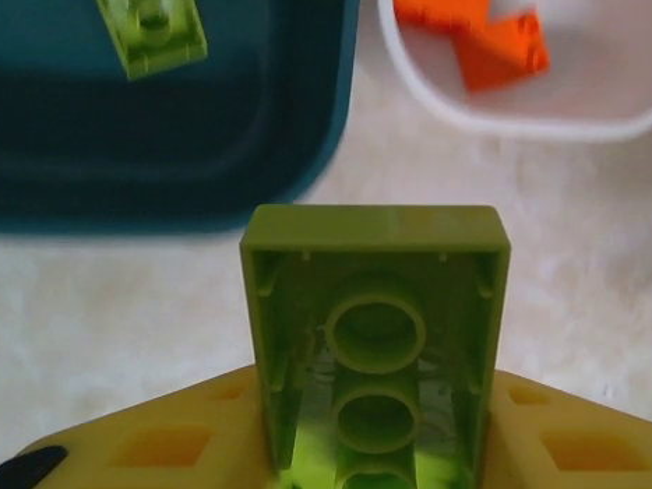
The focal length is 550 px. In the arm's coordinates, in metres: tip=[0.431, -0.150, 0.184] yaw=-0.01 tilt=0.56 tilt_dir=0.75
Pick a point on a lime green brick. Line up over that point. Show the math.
Lime green brick: at (376, 329)
Where the gripper would land: (378, 393)
Gap right in the picture ~ -0.007 m
Gap up in the picture ~ 0.017 m
Picture right, in the arm's axes = (cos(yaw), sin(yaw)) = (cos(-0.01), sin(-0.01)) = (1.000, -0.010)
Picture up, in the arm's axes = (-sin(yaw), cos(yaw)) = (0.010, 1.000)
Move = gap right * picture right + gap up * picture up = -0.007 * (1.000, -0.010) + 0.017 * (0.010, 1.000) = (-0.007, 0.017) m
New position = tip + move = (0.431, -0.150) + (-0.007, 0.017) = (0.424, -0.133) m
Distance to move = sqrt((-0.007)**2 + 0.017**2) = 0.018 m
Lined up already (within 0.02 m)? 0.018 < 0.02, so yes
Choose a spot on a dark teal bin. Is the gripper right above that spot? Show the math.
Dark teal bin: at (104, 147)
Where the gripper would land: (378, 393)
Gap right in the picture ~ -0.047 m
Gap up in the picture ~ 0.042 m
Picture right, in the arm's axes = (cos(yaw), sin(yaw)) = (cos(-0.01), sin(-0.01)) = (1.000, -0.010)
Picture up, in the arm's axes = (-sin(yaw), cos(yaw)) = (0.010, 1.000)
Move = gap right * picture right + gap up * picture up = -0.047 * (1.000, -0.010) + 0.042 * (0.010, 1.000) = (-0.047, 0.042) m
New position = tip + move = (0.431, -0.150) + (-0.047, 0.042) = (0.384, -0.108) m
Distance to move = sqrt((-0.047)**2 + 0.042**2) = 0.063 m
Lined up (within 0.02 m)? 0.063 >= 0.02, so no
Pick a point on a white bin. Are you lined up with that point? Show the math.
White bin: at (634, 77)
Where the gripper would land: (378, 393)
Gap right in the picture ~ 0.192 m
Gap up in the picture ~ 0.078 m
Picture right, in the arm's axes = (cos(yaw), sin(yaw)) = (cos(-0.01), sin(-0.01)) = (1.000, -0.010)
Picture up, in the arm's axes = (-sin(yaw), cos(yaw)) = (0.010, 1.000)
Move = gap right * picture right + gap up * picture up = 0.192 * (1.000, -0.010) + 0.078 * (0.010, 1.000) = (0.193, 0.076) m
New position = tip + move = (0.431, -0.150) + (0.193, 0.076) = (0.624, -0.074) m
Distance to move = sqrt(0.193**2 + 0.076**2) = 0.207 m
Lined up (within 0.02 m)? 0.207 >= 0.02, so no
